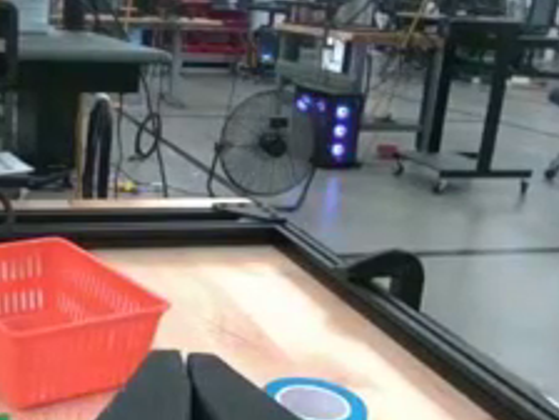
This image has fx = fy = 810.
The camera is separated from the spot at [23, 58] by 1.14 m.
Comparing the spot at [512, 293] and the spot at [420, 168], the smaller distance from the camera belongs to the spot at [512, 293].
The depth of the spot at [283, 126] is 4.53 m.
